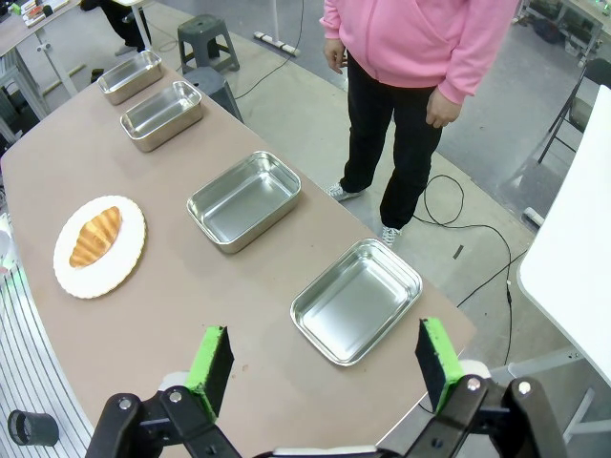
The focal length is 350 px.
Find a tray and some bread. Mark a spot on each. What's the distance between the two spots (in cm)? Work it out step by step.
Tray: at (357, 301), depth ≈ 54.7 cm
Bread: at (96, 237), depth ≈ 56.6 cm
Offset in the image plane ≈ 48.6 cm
Depth offset = 56.6 − 54.7 = 1.9 cm
Distance = √(offset in the image plane² + depth offset²) = √(48.6² + 1.9²) = 48.6 cm
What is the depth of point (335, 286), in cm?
55.0
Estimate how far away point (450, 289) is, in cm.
148.6
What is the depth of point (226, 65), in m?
2.31
